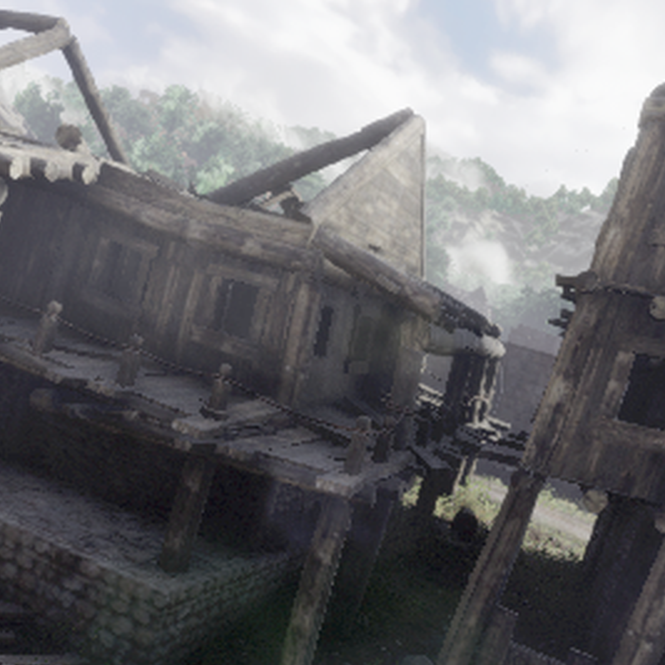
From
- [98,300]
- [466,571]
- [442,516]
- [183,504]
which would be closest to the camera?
[183,504]

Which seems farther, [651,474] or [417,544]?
[417,544]

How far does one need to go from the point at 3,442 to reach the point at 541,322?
5688 centimetres

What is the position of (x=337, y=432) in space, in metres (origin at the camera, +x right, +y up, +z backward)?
(0.11, -1.71, -13.21)

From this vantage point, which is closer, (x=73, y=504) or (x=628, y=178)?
(x=628, y=178)

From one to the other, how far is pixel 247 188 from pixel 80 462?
253 inches

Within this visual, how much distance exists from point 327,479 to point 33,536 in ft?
14.2

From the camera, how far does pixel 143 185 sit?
1472 cm

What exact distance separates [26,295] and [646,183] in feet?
35.9

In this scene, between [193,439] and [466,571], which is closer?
[193,439]

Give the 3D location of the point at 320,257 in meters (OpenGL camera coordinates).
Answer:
(-0.17, 1.18, -13.47)

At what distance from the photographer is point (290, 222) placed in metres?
13.8

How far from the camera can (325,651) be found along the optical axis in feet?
40.8

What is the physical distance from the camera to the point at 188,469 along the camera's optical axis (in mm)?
11472

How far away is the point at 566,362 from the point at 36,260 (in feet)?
32.3

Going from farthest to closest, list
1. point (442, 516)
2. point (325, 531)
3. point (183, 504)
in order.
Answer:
point (442, 516), point (183, 504), point (325, 531)

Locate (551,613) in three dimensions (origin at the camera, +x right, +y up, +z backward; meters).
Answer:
(4.24, -5.45, -14.67)

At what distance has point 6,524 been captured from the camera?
1129 cm

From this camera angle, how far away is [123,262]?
83.4 feet

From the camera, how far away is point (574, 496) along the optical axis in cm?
3185

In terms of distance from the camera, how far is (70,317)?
14983 millimetres

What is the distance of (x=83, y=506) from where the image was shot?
44.0 ft

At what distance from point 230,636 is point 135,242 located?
277 inches
